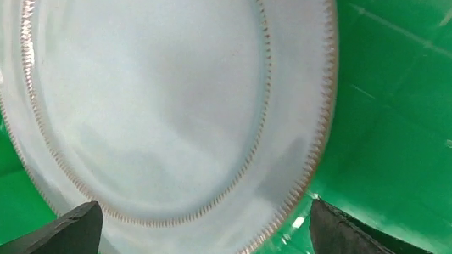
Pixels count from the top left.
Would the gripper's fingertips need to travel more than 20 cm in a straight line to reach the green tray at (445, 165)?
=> no
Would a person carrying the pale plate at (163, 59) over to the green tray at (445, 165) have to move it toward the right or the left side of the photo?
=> right
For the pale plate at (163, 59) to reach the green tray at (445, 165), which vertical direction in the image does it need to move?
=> down
